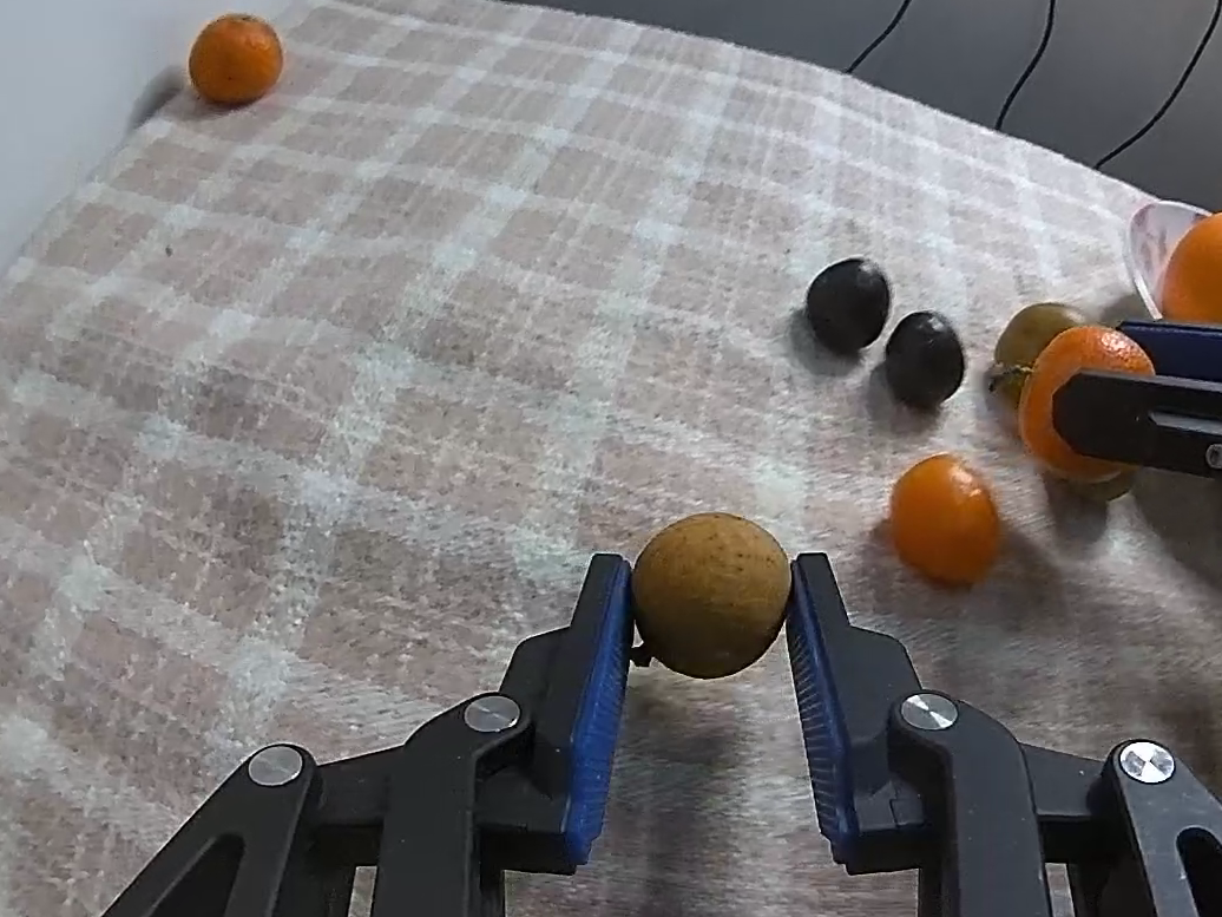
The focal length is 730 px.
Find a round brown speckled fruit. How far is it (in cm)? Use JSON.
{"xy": [711, 595], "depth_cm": 10.5}
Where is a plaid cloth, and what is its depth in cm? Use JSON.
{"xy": [372, 338], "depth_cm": 16.5}
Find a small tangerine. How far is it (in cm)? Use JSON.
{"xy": [946, 518], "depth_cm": 14.8}
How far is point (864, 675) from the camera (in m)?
0.09
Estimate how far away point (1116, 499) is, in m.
0.19
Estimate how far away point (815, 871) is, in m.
0.11
